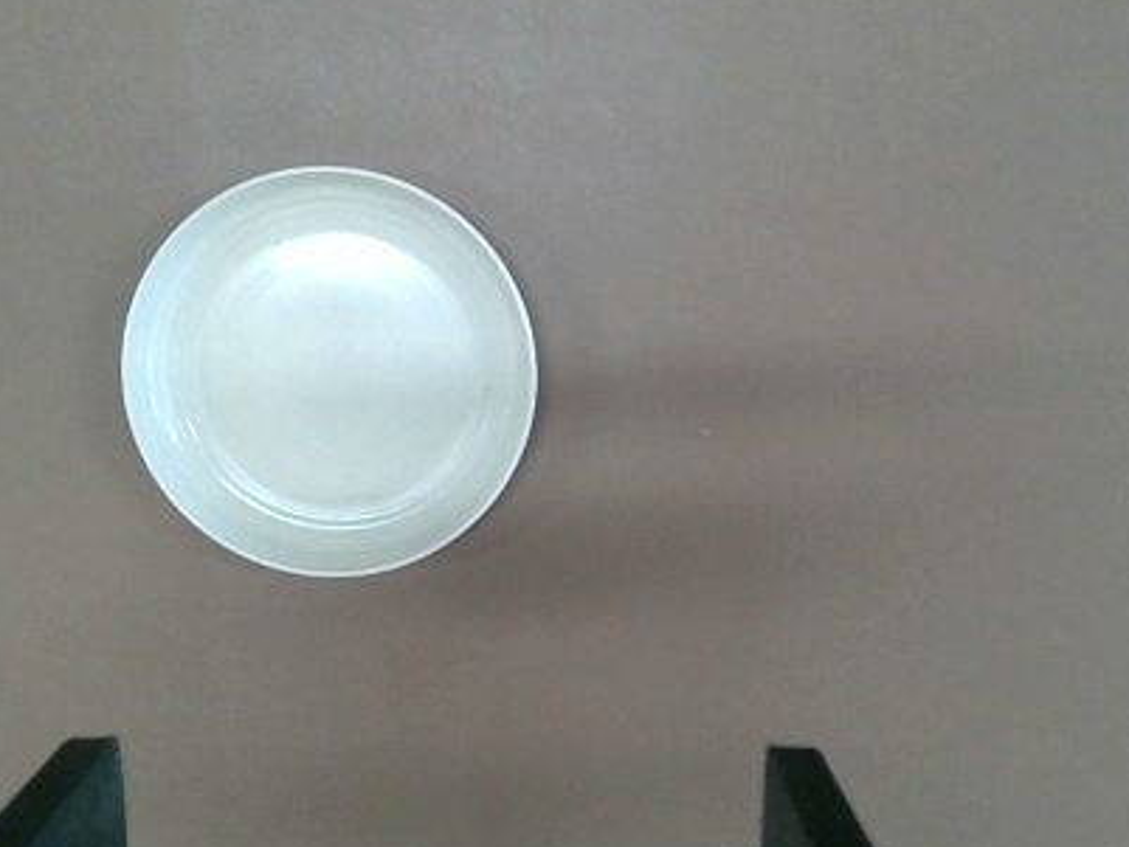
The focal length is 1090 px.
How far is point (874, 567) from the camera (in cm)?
55.1
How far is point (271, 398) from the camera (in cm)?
53.9
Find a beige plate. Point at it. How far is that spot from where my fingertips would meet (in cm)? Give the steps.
Where the fingertips would meet: pixel (453, 769), depth ≈ 16.4 cm
Beige plate: pixel (330, 372), depth ≈ 53.7 cm
Ahead = object depth - fingertip depth = 53.7 - 16.4 = 37.3 cm
Right of the fingertips ≈ -8.5 cm
Down from the fingertips ≈ -6.0 cm
Total distance = sqrt(ahead^2 + right^2 + down^2) = sqrt(37.3^2 + (-8.5)^2 + (-6.0)^2) = 38.7 cm
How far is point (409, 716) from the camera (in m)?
0.57
